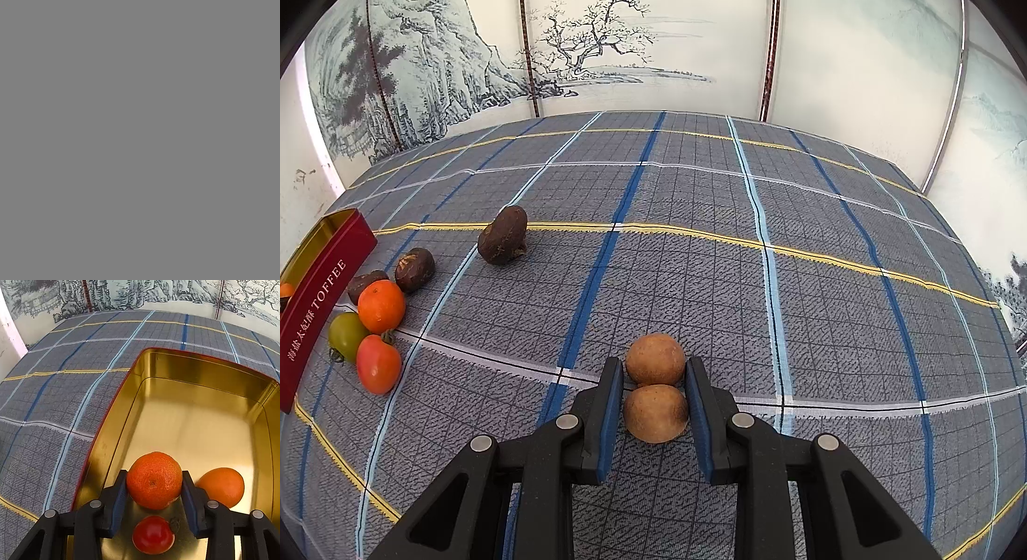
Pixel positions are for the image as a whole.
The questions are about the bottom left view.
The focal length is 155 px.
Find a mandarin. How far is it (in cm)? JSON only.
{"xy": [154, 480], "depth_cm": 9.5}
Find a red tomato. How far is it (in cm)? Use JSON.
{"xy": [153, 535], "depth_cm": 9.0}
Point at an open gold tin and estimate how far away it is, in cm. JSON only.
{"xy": [203, 363], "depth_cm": 16.1}
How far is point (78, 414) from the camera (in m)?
0.17
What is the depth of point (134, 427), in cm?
16.3
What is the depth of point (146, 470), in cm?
9.7
